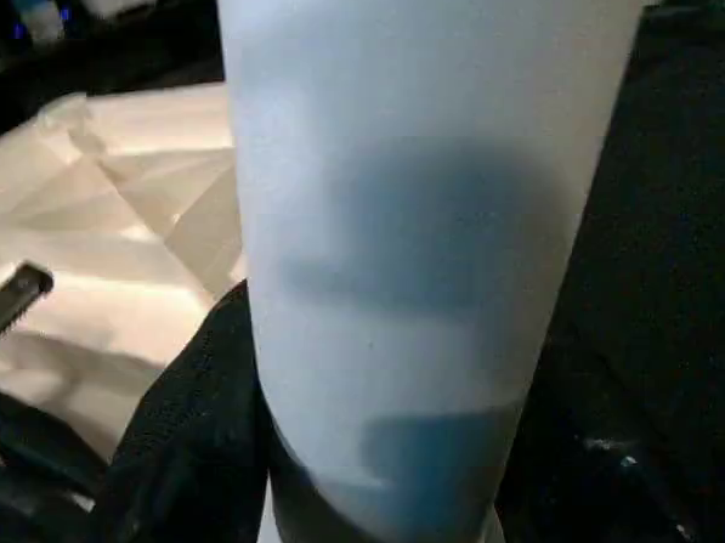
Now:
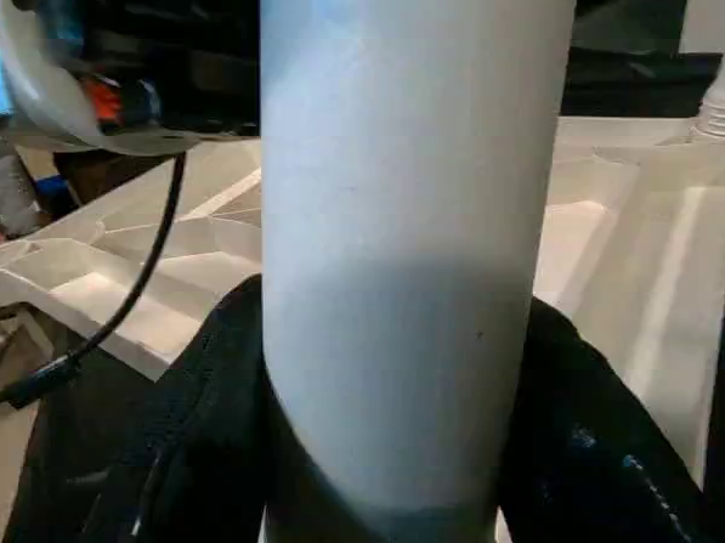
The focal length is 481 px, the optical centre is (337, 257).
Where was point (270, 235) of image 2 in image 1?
moved
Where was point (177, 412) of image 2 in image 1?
on the gripper
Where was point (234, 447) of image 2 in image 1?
on the gripper
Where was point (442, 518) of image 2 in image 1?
on the gripper
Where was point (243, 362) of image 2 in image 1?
on the gripper
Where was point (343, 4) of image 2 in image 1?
out of view
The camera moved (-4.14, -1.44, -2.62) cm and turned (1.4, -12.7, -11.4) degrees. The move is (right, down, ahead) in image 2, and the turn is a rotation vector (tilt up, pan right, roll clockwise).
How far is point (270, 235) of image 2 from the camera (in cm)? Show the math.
Same point in image 1: it moved, so can't triangulate
Depth ≈ 7.1 cm
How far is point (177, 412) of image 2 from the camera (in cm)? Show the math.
Same point in image 1: it moves with the camera, so can't triangulate
Depth ≈ 6.4 cm
